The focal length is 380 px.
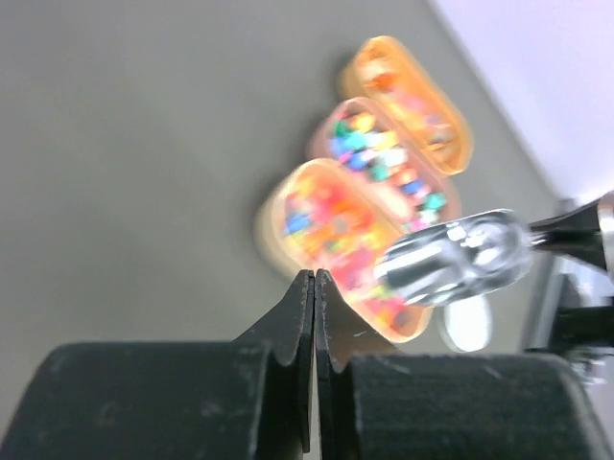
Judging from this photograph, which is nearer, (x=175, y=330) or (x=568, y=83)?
(x=175, y=330)

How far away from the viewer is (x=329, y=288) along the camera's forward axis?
120mm

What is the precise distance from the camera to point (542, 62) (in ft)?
2.143

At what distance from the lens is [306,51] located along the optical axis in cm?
42.9

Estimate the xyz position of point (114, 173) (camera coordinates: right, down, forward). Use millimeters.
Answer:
(-147, -42, 277)

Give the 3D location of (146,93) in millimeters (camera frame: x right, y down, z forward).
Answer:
(-136, -113, 306)

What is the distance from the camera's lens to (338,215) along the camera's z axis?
1.196ft

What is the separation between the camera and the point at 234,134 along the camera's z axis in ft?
1.133

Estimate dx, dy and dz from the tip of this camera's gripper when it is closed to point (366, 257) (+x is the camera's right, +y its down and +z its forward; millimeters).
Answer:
(53, 7, 220)

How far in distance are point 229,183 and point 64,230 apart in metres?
0.130

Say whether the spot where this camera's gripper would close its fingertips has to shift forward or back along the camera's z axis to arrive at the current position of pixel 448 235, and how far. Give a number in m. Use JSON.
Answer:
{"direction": "forward", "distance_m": 0.120}

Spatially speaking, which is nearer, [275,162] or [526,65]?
[275,162]

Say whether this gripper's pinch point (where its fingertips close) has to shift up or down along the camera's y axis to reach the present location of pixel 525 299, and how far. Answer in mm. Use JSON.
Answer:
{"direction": "down", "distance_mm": 87}

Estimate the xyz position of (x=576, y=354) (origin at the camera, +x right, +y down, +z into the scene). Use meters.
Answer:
(0.419, 0.196, 0.587)

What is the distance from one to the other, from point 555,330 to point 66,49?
2.317 feet

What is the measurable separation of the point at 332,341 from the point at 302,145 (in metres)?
0.329

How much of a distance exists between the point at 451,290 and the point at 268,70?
282 millimetres

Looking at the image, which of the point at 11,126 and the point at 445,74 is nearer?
the point at 11,126

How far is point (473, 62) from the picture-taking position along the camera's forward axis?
2.200 feet

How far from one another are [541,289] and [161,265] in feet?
1.932

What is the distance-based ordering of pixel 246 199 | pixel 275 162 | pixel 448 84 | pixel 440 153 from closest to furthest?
1. pixel 246 199
2. pixel 275 162
3. pixel 440 153
4. pixel 448 84

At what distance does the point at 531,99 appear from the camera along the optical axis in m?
0.699

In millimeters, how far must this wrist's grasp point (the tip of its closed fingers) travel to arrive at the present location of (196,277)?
171

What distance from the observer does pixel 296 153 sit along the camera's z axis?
382 millimetres

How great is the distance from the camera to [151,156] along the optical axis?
11.64 inches

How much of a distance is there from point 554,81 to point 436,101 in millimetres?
335

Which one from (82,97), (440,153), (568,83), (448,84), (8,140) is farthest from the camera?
(568,83)
